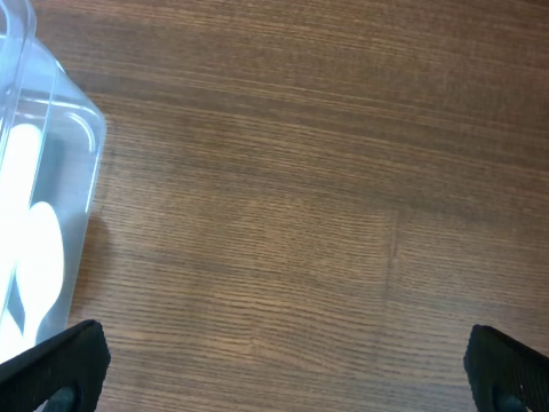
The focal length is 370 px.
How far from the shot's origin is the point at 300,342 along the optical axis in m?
0.22

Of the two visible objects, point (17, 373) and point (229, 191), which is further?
point (229, 191)

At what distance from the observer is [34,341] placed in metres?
0.20

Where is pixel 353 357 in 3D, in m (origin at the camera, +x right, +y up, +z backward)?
(0.047, -0.090, -0.218)

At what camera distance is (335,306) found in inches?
8.76

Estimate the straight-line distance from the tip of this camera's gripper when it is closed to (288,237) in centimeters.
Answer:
13.4

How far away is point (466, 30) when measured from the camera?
0.25 metres

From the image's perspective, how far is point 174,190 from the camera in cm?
23.0

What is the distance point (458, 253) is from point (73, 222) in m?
0.24

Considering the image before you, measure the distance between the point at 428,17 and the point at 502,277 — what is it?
7.10 inches

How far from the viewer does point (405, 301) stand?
0.734 feet

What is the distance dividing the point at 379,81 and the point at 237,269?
15.3 centimetres

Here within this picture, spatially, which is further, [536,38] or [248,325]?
[536,38]

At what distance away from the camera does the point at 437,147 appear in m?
0.24

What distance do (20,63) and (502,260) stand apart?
10.58 inches

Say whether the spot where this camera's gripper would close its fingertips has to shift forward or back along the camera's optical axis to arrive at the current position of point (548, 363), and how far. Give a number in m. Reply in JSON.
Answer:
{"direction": "back", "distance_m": 0.026}

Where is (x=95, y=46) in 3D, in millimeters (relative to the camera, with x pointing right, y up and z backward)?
(-116, 104, -242)

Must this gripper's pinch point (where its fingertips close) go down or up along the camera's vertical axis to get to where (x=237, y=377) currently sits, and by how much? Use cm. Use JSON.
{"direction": "down", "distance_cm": 6.5}

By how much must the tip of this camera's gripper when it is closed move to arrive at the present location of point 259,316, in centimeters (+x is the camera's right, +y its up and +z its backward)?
(-1.2, -3.1, -12.6)

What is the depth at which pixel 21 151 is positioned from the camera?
0.22 metres

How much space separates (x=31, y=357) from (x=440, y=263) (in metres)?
0.22

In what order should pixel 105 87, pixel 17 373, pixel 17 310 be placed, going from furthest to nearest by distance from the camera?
pixel 105 87
pixel 17 310
pixel 17 373

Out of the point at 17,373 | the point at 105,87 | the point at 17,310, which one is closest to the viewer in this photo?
the point at 17,373

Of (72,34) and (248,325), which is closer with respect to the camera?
(248,325)

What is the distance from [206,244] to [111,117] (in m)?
0.10

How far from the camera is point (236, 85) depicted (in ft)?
0.79

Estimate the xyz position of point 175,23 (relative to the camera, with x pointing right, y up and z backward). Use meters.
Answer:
(-0.065, 0.121, -0.246)
